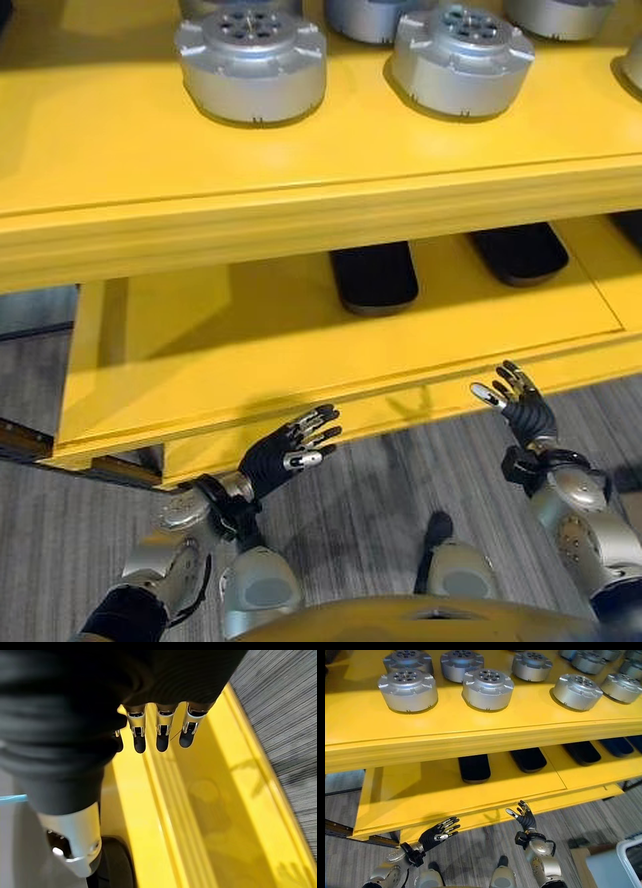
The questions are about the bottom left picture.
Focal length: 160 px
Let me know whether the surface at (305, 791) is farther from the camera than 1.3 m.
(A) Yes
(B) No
B
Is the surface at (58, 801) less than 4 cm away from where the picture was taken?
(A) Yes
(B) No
B
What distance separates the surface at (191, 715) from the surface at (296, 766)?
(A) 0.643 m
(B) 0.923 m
A
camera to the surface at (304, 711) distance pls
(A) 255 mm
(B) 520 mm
B
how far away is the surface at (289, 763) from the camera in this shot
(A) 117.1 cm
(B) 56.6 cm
B
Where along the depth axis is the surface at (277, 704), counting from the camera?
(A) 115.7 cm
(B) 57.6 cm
B
